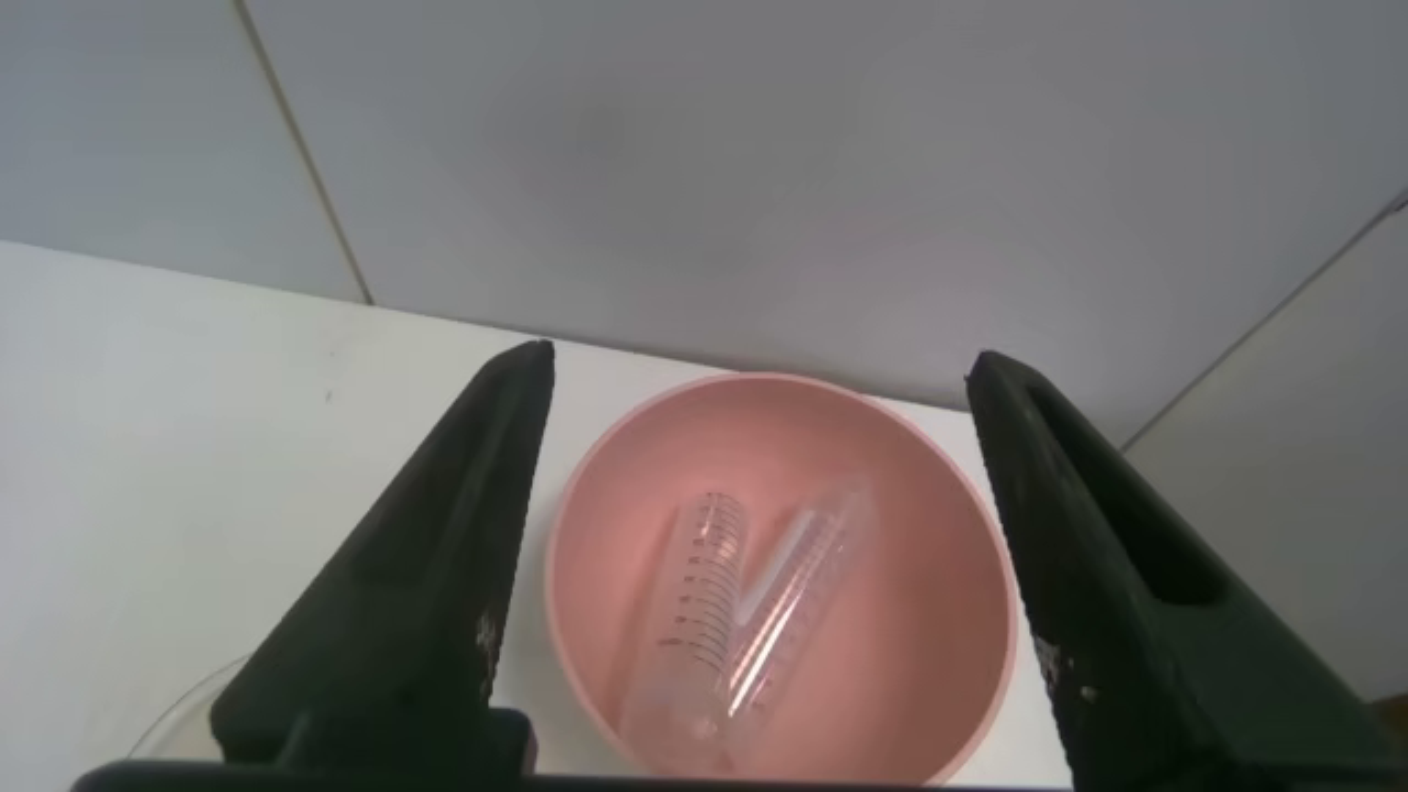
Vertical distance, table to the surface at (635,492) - 4.8cm
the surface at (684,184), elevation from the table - 10.8cm
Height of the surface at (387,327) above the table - 0.0cm
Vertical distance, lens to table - 28.8cm
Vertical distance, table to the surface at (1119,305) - 8.3cm
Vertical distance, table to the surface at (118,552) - 0.0cm
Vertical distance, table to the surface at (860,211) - 10.8cm
